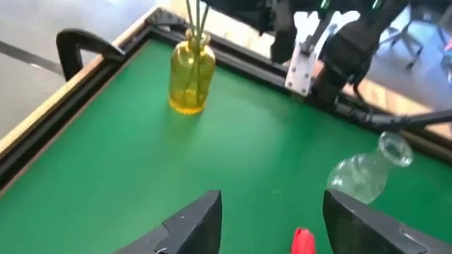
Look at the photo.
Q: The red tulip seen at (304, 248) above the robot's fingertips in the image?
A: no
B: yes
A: A: no
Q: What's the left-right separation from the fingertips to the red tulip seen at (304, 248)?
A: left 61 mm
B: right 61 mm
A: B: right 61 mm
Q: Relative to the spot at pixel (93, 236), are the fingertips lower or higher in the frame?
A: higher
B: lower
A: A: higher
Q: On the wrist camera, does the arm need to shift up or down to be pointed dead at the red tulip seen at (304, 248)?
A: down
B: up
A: A: down
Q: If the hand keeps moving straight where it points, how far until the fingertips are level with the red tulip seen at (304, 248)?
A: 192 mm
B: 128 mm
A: A: 192 mm
